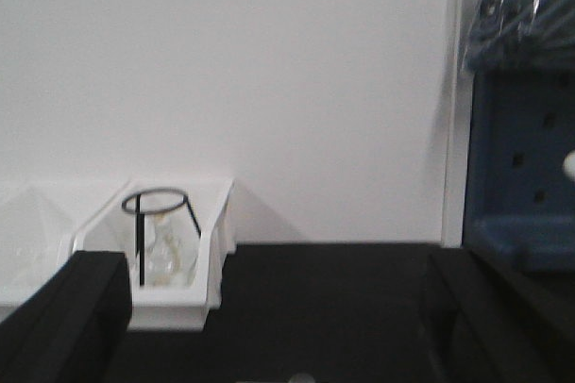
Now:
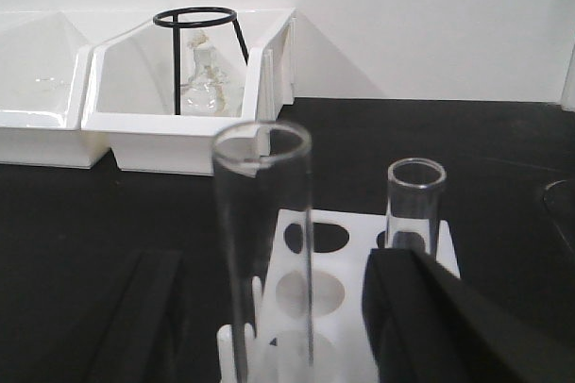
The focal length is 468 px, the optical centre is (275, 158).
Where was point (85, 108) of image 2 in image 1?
hidden
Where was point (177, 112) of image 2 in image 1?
[142, 280]
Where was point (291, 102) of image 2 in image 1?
[233, 252]
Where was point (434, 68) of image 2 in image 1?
[344, 219]
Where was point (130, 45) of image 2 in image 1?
[102, 225]
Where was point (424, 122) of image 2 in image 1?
[338, 266]
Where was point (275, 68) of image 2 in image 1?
[219, 234]
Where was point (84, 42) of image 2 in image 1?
[54, 209]
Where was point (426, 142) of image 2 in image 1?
[339, 287]
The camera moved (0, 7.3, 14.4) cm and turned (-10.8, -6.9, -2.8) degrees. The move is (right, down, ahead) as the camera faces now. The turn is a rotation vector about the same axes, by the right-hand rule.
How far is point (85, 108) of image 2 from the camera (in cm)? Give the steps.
Match in image 1: hidden, so can't triangulate
Depth by eye ~ 41.1 cm
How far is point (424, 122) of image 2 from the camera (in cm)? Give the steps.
Match in image 1: (338, 266)
Lens distortion: small
Without the rotation = (338, 266) rotated by (10.8, 6.9, 2.8) degrees = (391, 182)
Disparity in y = 182 - 122 = 60 px
Pixels from centre = 182 - 158 = 24 px
Depth = (focal length * move down - pixels from centre * move ahead) / disparity = (468 * 7.3 - 24 * 14.4) / 60 = (3416.4 - 345.6) / 60 = 3070.8 / 60 = 51.2 cm
